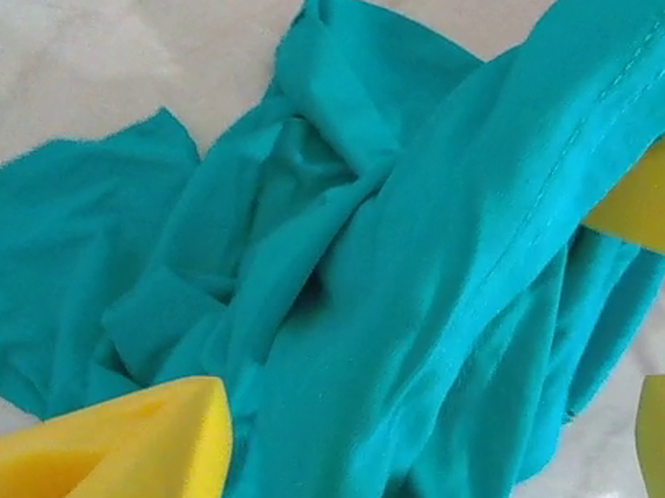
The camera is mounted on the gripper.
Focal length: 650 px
Q: How far is the t-shirt @ 634,67 laterally from where the fingertips are?
A. right 2.9 cm
B. left 2.9 cm
A: A. right 2.9 cm
Q: To get the t-shirt @ 634,67 straight ahead of the gripper, up or down in its camera view?
A. up
B. down
A: A. up
Q: Estimate how much forward motion is left before the fingertips come level with the t-shirt @ 634,67.
A: 2.2 cm.
